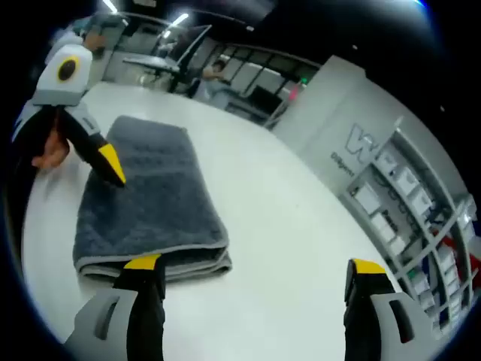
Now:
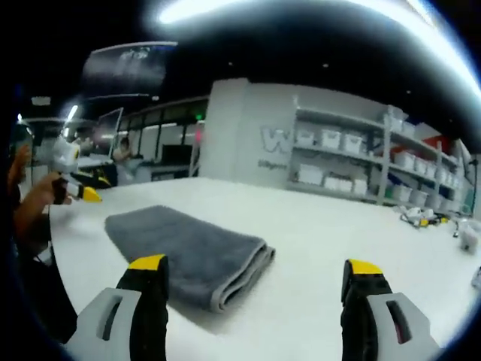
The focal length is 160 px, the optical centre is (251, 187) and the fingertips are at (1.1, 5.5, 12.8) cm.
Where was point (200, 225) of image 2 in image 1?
[190, 172]
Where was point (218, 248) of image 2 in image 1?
[169, 212]
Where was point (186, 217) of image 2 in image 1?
[189, 155]
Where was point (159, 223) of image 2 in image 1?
[156, 146]
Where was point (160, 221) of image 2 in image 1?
[160, 144]
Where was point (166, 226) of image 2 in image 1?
[159, 152]
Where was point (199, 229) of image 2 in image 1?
[182, 175]
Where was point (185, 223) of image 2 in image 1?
[177, 160]
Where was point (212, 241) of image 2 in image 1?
[177, 198]
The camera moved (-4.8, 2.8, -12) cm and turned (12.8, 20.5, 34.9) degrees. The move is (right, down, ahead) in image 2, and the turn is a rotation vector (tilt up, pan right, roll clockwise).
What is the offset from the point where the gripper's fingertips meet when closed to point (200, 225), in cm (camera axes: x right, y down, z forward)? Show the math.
Match in image 1: (190, 172)
Lens distortion: small
With the camera's turn undone = (190, 172) rotated by (-12.8, -20.5, -34.9) degrees = (126, 276)
Parallax in x = 126 - 200 = -74 px
Pixels from centre = 126 - 251 = -125 px
Depth = (focal length · move right - pixels from centre · move ahead) / parallax = (160 · (-4.8) - (-125) · (-12)) / (-74) = (-768 - 1500) / (-74) = -2268 / (-74) = 30.6 cm
Right of the camera ≈ -10.3 cm
Down from the camera ≈ 7.6 cm
From the fingertips = (right, down, depth) - fingertips = (-10.3, 7.6, 30.6) - (1.1, 5.5, 12.8) = (-11.4, 2.1, 17.8) cm
If I closed now, would that point be between the fingertips? no
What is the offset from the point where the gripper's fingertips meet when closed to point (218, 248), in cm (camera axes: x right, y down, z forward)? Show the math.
Match in image 1: (169, 212)
Lens distortion: small
With the camera's turn undone = (169, 212) rotated by (-12.8, -20.5, -34.9) degrees = (123, 347)
Parallax in y = 347 - 248 = 99 px
Pixels from centre = 347 - 187 = 160 px
Depth = (focal length · move down - pixels from centre · move ahead) / parallax = (160 · 2.8 - 160 · (-12)) / 99 = (448 - (-1920)) / 99 = 2368 / 99 = 23.9 cm
Right of the camera ≈ -5.2 cm
Down from the camera ≈ 9.7 cm
From the fingertips = (right, down, depth) - fingertips = (-5.2, 9.7, 23.9) - (1.1, 5.5, 12.8) = (-6.3, 4.2, 11.1) cm
If I closed now, would that point be between the fingertips? no
